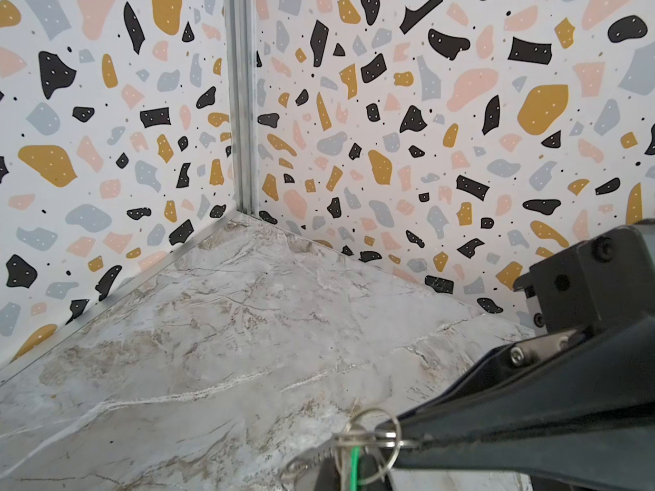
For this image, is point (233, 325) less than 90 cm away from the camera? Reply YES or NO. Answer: YES
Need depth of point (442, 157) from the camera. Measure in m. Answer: Roughly 0.589 m.
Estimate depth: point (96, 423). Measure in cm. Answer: That's 38.7 cm.
